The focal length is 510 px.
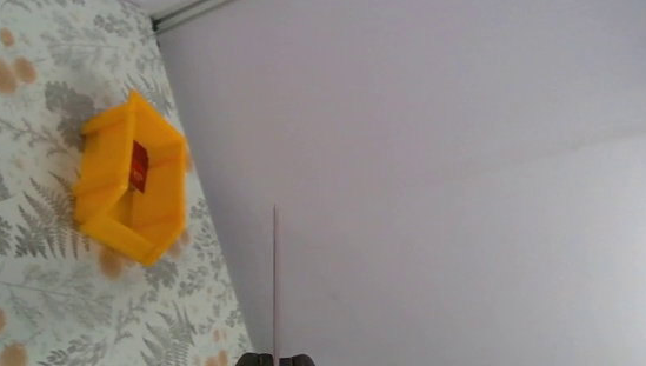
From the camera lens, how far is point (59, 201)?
53.0 cm

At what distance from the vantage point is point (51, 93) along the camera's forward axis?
22.23 inches

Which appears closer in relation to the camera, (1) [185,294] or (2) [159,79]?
(1) [185,294]

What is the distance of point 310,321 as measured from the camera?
935 mm

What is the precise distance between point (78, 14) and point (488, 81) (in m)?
0.62

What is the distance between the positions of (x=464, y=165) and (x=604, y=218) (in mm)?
217

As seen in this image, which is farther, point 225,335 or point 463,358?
point 463,358

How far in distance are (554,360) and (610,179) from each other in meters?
0.30

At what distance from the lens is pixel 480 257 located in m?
0.86

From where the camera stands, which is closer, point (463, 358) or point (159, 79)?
point (159, 79)

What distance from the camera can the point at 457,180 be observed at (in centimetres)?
85.6

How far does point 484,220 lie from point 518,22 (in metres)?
0.31

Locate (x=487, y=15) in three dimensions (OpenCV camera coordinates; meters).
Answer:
(0.251, -0.257, 0.822)

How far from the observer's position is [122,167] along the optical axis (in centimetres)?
53.6

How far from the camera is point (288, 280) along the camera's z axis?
0.93 meters

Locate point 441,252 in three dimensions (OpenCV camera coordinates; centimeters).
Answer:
(19.5, 11.6, 87.3)

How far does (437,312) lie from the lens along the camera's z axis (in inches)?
34.87

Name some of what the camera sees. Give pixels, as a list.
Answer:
- orange bin [120,214]
